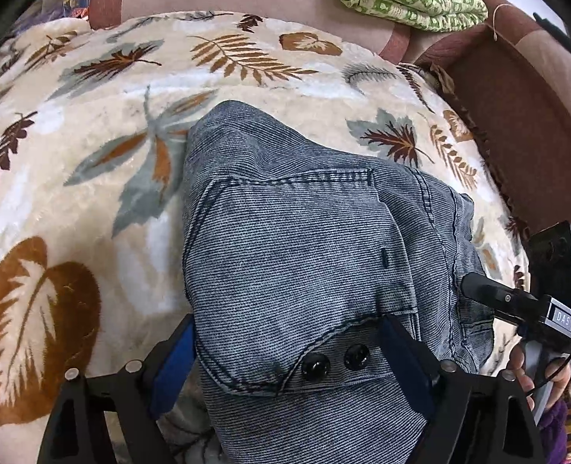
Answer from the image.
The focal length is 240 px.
Given point (265, 275) and point (227, 58), return the one farther from the camera. Reply in plain English.
=> Probably point (227, 58).
quick check: point (397, 61) or point (272, 165) closer to cam? Reply in plain English.
=> Closer: point (272, 165)
Point (93, 232) is less than 6 centimetres from camera, true? Return a boolean.
=> false
Does point (389, 126) appear closer to the camera than point (228, 421) in this picture? Return a boolean.
=> false
